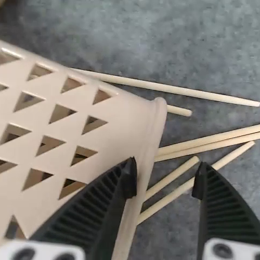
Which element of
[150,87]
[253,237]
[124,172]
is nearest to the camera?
[253,237]

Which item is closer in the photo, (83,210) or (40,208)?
(83,210)

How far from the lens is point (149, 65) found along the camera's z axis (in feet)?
0.590

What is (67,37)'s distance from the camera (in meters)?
0.180

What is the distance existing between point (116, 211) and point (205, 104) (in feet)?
0.363

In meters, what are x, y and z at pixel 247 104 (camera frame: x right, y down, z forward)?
(0.088, -0.019, 0.180)

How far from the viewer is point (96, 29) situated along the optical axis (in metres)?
0.180

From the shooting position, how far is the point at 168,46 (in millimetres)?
180

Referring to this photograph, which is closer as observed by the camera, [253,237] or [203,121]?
[253,237]

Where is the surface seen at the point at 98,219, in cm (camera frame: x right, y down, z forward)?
(-1.1, 3.3, 9.3)

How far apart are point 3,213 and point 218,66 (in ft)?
0.543

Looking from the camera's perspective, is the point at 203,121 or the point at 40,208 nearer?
the point at 40,208

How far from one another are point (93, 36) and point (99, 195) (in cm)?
12.3

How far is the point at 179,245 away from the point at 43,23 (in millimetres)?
189

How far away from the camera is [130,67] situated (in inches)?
7.08

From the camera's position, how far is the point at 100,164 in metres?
0.148

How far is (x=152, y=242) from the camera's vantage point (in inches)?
7.12

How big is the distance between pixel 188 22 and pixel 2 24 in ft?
0.439

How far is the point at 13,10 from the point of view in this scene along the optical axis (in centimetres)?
18.0

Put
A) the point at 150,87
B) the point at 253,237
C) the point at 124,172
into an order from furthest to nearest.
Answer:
the point at 150,87
the point at 124,172
the point at 253,237

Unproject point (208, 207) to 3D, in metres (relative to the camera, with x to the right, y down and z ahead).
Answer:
(0.030, 0.030, 0.094)

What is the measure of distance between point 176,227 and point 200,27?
14.9 cm

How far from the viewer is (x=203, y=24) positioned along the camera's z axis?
0.180 meters
